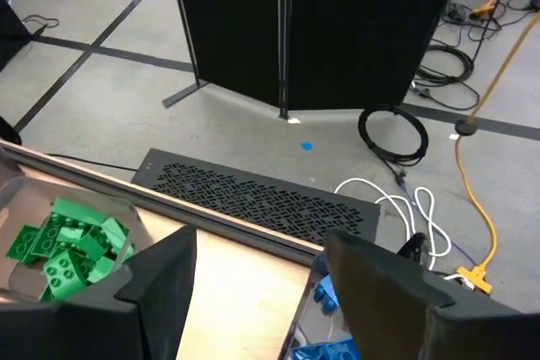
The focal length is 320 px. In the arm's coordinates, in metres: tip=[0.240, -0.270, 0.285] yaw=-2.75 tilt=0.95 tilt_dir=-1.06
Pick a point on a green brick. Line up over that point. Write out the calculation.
Green brick: pixel (65, 208)
Going straight down, the gripper lands at: (288, 341)
Offset right in the image: about -0.275 m
Offset up in the image: about 0.157 m
Image right, in the arm's axes = (cos(yaw), sin(yaw)) = (cos(-2.75), sin(-2.75)) = (-0.924, -0.382)
Image up, in the arm's axes = (-sin(yaw), cos(yaw)) = (0.382, -0.924)
Move = offset right * image right + offset up * image up = -0.275 * (-0.924, -0.382) + 0.157 * (0.382, -0.924) = (0.314, -0.040) m
Target = tip + move = (0.240, -0.270) + (0.314, -0.040) = (0.554, -0.310) m
Distance to move = sqrt(0.314^2 + (-0.040)^2) = 0.317 m
Lined up before moving (within 0.02 m)? 0.317 >= 0.02, so no
